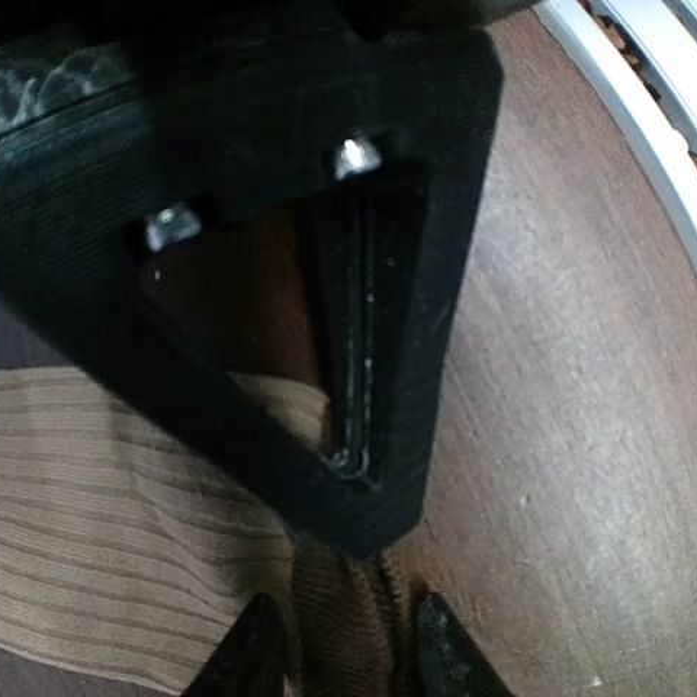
Aligning the claw with the fabric near [37, 519] in the gripper frame takes 9 centimetres to the left and 0 centimetres up.
The estimated depth of the fabric near [37, 519] from the camera is 11 centimetres.
